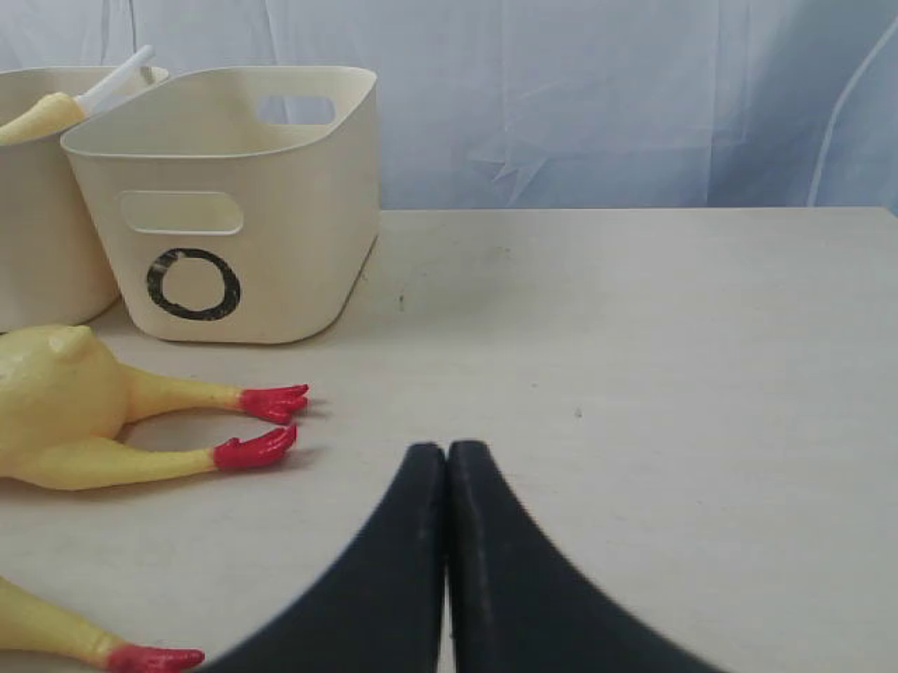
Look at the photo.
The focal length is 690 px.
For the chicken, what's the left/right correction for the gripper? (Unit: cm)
For the chicken: 19.2 centimeters to the left.
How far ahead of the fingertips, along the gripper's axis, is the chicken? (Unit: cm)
About 22.5 centimeters.
